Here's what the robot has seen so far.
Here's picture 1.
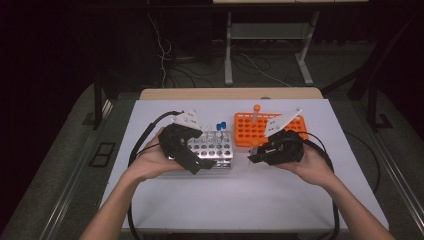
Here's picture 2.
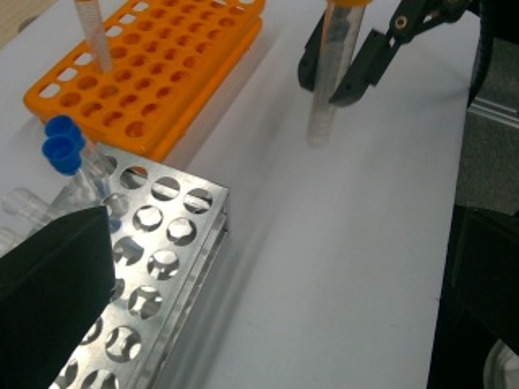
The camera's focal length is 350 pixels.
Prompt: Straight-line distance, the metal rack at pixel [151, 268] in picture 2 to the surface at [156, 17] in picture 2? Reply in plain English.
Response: The distance of the metal rack at pixel [151, 268] in picture 2 from the surface at [156, 17] in picture 2 is about 0.275 m.

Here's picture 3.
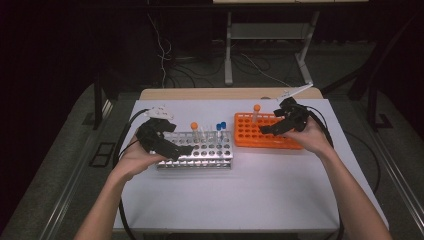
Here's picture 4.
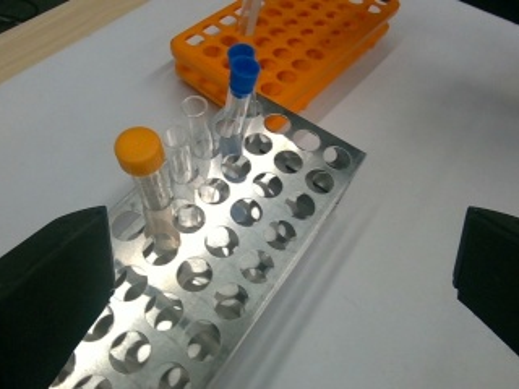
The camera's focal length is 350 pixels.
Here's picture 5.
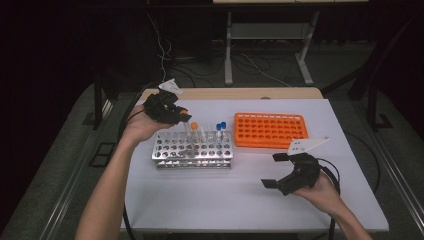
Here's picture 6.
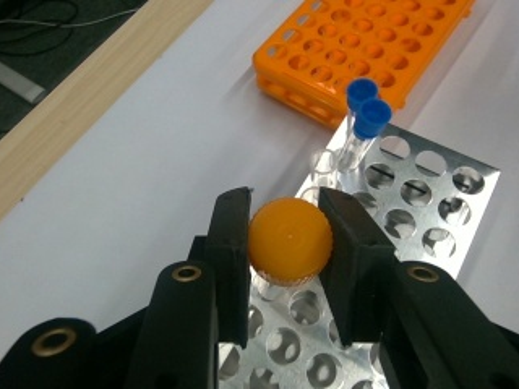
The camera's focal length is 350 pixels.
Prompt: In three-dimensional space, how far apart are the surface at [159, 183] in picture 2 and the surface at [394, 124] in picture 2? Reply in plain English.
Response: The estimated distance from the surface at [394, 124] in picture 2 to the surface at [159, 183] in picture 2 is 0.255 m.

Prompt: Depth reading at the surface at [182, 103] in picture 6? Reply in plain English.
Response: Relative to the camera, the surface at [182, 103] in picture 6 sits at a depth of 0.349 m.

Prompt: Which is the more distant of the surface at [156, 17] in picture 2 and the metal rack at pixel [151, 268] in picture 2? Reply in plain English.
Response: Checking the surface at [156, 17] in picture 2 against the metal rack at pixel [151, 268] in picture 2, the farther from the camera turns out to be the surface at [156, 17] in picture 2.

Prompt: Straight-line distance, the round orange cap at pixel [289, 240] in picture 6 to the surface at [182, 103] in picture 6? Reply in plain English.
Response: The straight-line distance between the round orange cap at pixel [289, 240] in picture 6 and the surface at [182, 103] in picture 6 is 0.292 m.

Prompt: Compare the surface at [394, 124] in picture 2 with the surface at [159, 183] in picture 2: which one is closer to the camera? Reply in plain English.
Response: Of the surface at [394, 124] in picture 2 and the surface at [159, 183] in picture 2, nearest the camera position is the surface at [159, 183] in picture 2.

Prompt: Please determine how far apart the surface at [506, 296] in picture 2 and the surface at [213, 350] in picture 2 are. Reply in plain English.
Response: A string stretched from the surface at [506, 296] in picture 2 to the surface at [213, 350] in picture 2 would measure 0.219 m.

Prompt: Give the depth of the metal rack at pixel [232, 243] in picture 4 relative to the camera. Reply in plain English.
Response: The camera's distance to the metal rack at pixel [232, 243] in picture 4 comes out to 0.195 m.

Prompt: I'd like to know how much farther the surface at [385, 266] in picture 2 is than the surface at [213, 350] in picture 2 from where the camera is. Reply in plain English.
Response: The camera's distance to the surface at [385, 266] in picture 2 is greater than its distance to the surface at [213, 350] in picture 2 by 0.041 m.

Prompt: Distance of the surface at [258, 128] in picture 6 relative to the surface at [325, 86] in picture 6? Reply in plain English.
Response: The distance of the surface at [325, 86] in picture 6 from the surface at [258, 128] in picture 6 is about 0.075 m.

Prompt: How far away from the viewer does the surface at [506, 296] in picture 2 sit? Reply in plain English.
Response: The z-distance from the camera to the surface at [506, 296] in picture 2 is 0.074 m.

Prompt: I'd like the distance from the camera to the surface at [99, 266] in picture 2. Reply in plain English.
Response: The surface at [99, 266] in picture 2 is at a depth of 0.080 m.

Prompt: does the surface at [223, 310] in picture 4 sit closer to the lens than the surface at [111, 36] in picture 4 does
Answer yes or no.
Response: yes

